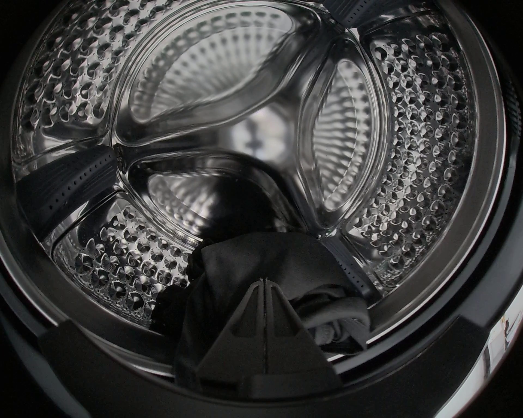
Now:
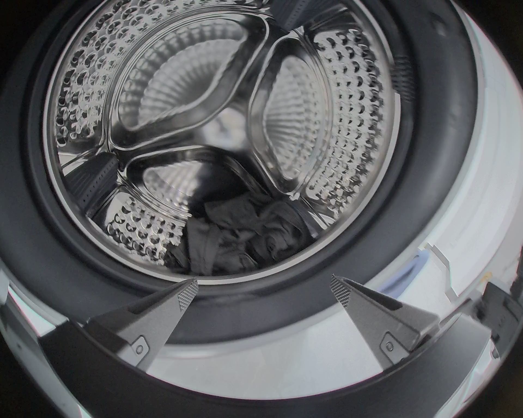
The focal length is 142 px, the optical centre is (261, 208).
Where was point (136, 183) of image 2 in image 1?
[139, 190]
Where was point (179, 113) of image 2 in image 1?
[202, 105]
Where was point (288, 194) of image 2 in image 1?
[327, 229]
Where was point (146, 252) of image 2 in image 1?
[134, 287]
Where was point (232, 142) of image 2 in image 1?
[268, 155]
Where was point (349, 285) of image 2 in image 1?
on the gripper
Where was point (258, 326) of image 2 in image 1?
out of view
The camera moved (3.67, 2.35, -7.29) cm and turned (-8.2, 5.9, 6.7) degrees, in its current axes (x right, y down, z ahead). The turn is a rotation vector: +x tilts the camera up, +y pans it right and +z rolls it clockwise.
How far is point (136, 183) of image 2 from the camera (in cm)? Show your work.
Match in image 1: (139, 190)
Lens distortion: too large to triangulate
Depth by eye ≈ 24.7 cm
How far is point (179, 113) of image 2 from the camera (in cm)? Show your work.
Match in image 1: (202, 105)
Lens distortion: too large to triangulate
Depth by eye ≈ 19.7 cm
